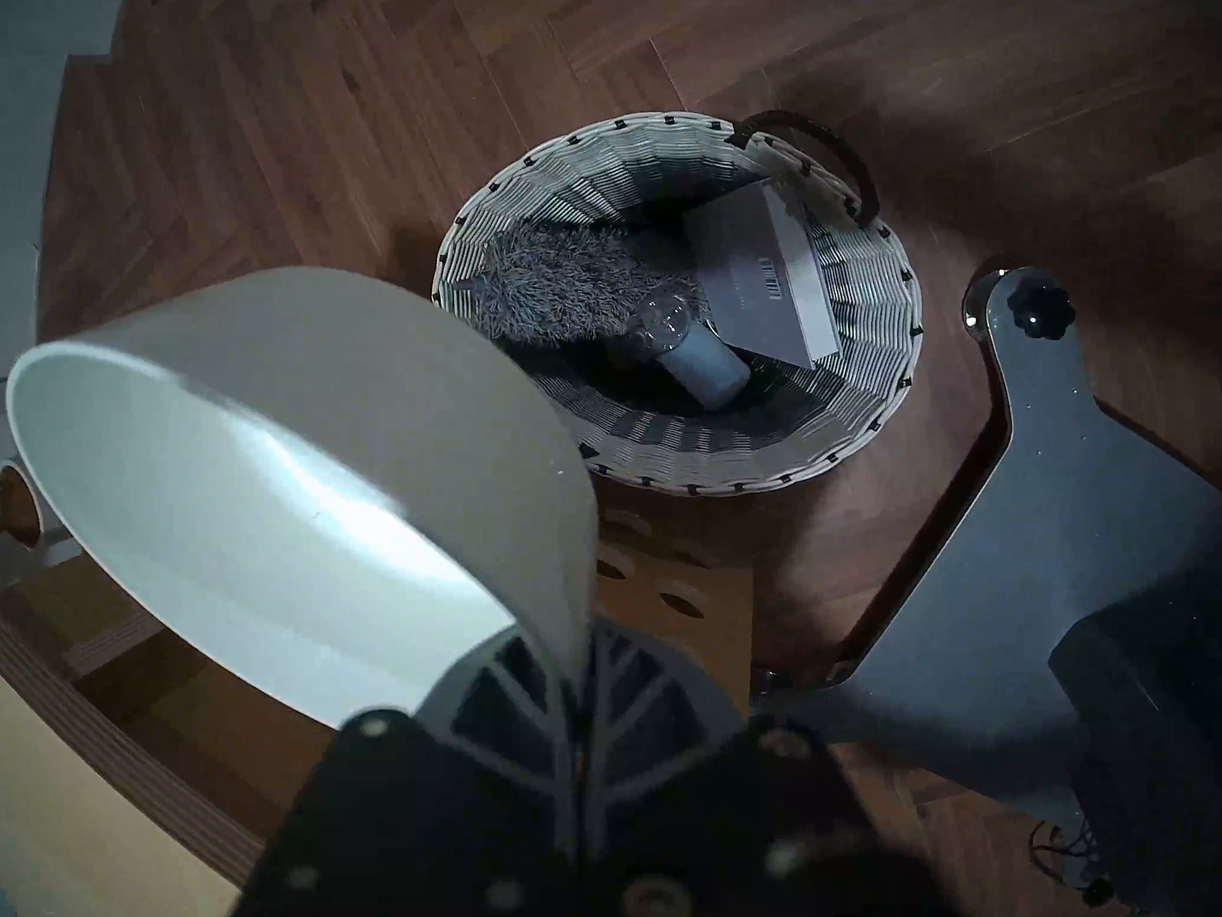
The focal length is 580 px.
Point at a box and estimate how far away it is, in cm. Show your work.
Position in the image: (772, 272)
Opposite edges: (735, 189), (779, 360)
Span in the image = √((779 - 735)² + (360 - 189)²) = 177 px
True span ≈ 16.1 cm
Depth = focal length × true span / span in the image = 580 × 16.1 / 177 = 52.8 cm
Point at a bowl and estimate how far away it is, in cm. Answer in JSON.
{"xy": [288, 476], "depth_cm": 16.4}
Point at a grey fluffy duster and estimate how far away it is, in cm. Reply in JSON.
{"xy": [567, 280], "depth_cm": 57.1}
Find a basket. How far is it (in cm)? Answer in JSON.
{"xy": [888, 364], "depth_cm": 46.8}
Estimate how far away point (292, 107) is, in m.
0.864
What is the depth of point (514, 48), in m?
0.749
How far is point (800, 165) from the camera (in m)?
0.422
